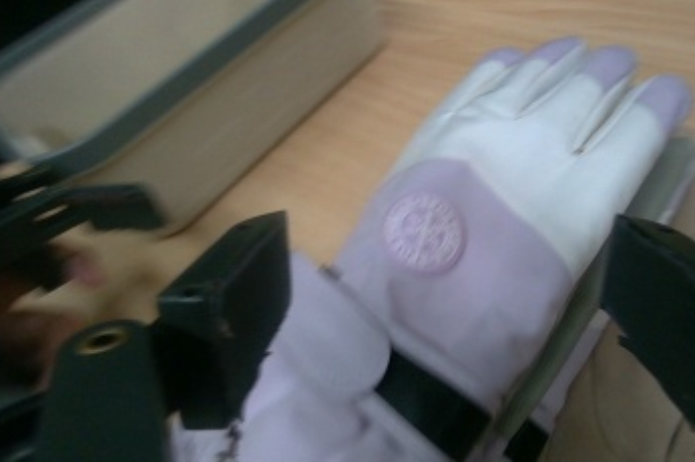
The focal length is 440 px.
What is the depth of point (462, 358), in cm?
10.8
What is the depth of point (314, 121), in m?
0.328
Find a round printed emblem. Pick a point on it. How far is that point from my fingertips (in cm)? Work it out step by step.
Where the fingertips would meet: at (437, 246), depth ≈ 11.2 cm
Round printed emblem: at (422, 225), depth ≈ 14.8 cm
Forward = object depth - fingertip depth = 14.8 - 11.2 = 3.6 cm
Right of the fingertips ≈ -0.2 cm
Down from the fingertips ≈ -0.5 cm
Total distance = √(forward² + right² + down²) = √(3.6² + (-0.2)² + (-0.5)²) = 3.6 cm
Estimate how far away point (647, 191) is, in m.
0.207
